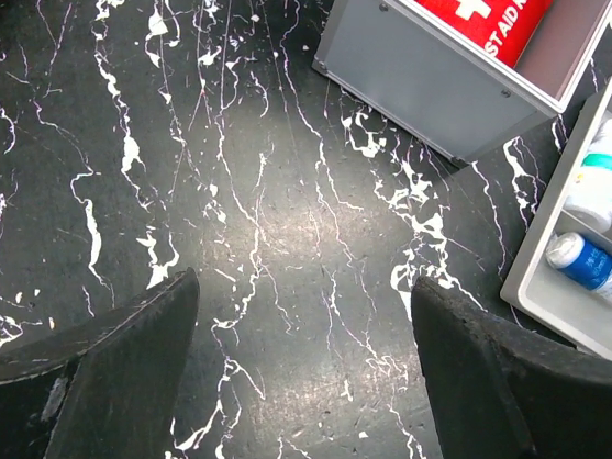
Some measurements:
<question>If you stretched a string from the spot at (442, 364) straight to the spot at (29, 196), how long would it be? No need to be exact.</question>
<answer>31 centimetres</answer>
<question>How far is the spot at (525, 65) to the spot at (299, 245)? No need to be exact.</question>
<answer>24 centimetres</answer>
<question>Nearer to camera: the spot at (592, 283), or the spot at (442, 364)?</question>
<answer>the spot at (442, 364)</answer>
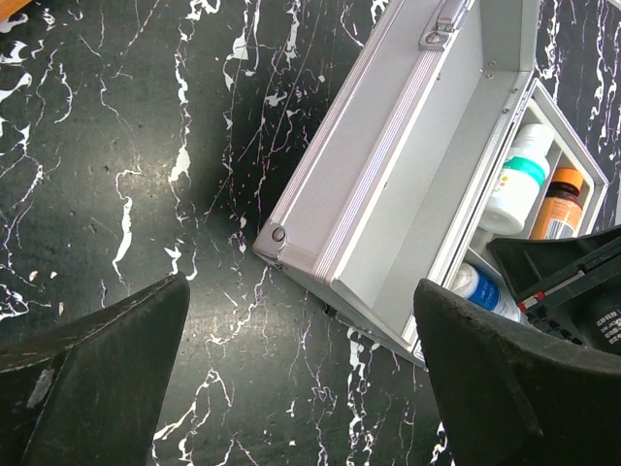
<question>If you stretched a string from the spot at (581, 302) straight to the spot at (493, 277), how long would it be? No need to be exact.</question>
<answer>8 centimetres</answer>
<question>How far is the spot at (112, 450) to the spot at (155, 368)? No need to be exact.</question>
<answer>3 centimetres</answer>
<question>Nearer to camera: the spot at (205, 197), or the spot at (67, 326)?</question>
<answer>the spot at (67, 326)</answer>
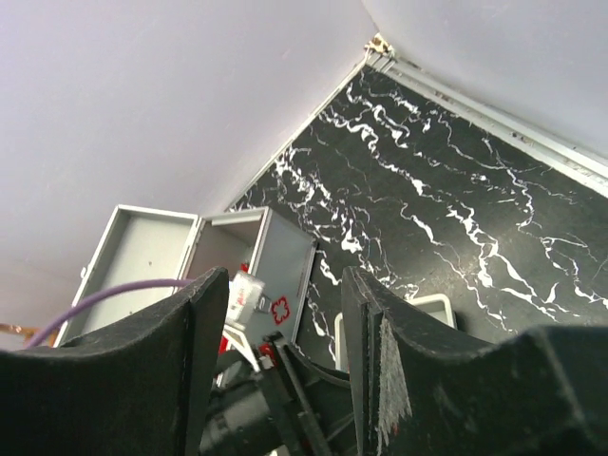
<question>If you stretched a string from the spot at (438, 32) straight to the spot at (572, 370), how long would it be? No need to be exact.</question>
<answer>57 centimetres</answer>
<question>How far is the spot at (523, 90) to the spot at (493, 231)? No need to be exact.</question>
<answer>17 centimetres</answer>
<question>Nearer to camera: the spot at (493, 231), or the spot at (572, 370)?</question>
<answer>the spot at (572, 370)</answer>
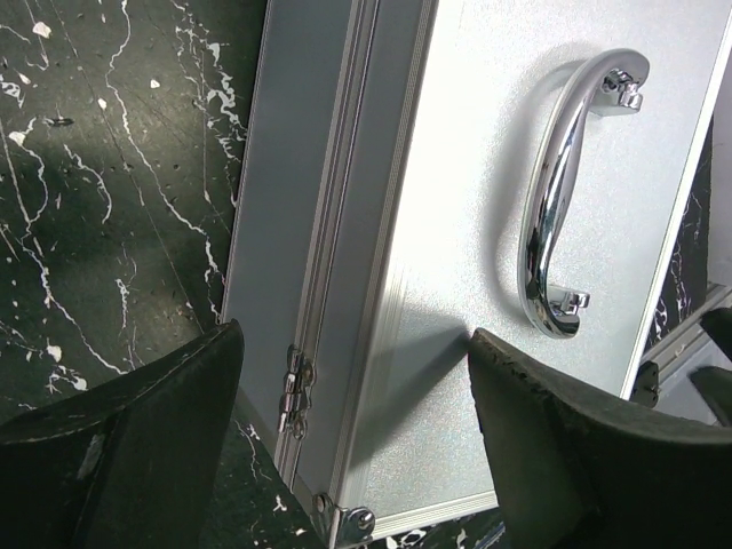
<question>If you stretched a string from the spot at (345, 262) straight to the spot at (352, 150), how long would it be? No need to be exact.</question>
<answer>3 centimetres</answer>
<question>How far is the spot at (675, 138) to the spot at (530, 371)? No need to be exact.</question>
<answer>15 centimetres</answer>
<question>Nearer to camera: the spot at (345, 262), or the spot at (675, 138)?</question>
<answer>the spot at (345, 262)</answer>
